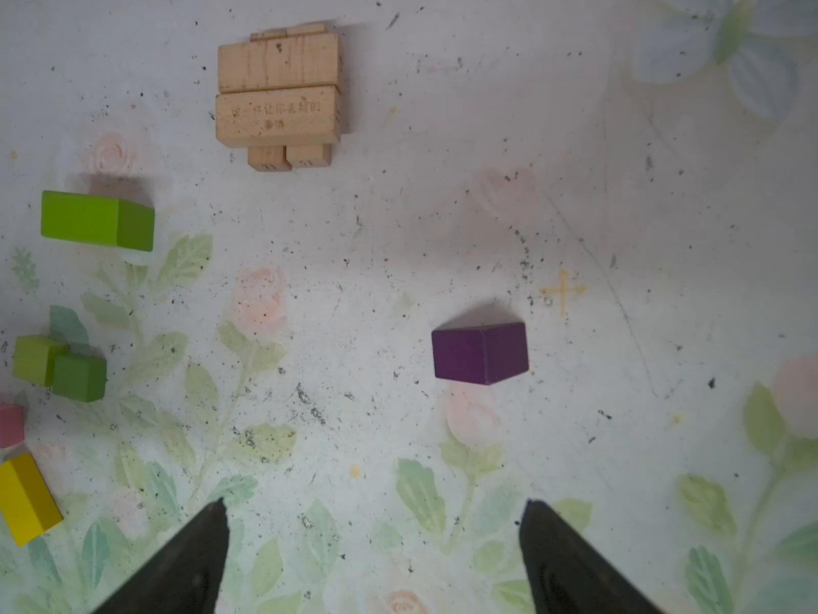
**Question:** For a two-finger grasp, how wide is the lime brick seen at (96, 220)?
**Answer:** About 3.0 cm across.

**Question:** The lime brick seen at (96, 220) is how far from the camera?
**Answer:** Approximately 22.4 cm.

